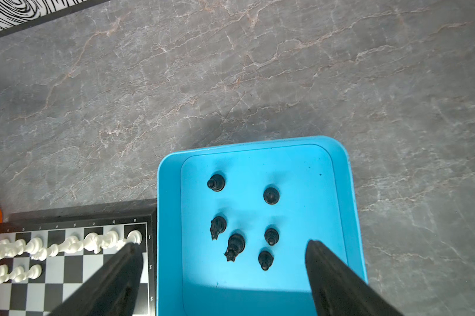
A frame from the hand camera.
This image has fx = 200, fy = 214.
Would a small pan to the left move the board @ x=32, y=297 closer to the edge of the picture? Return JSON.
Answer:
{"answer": "no"}
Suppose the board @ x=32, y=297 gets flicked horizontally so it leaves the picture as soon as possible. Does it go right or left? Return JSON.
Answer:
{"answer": "left"}
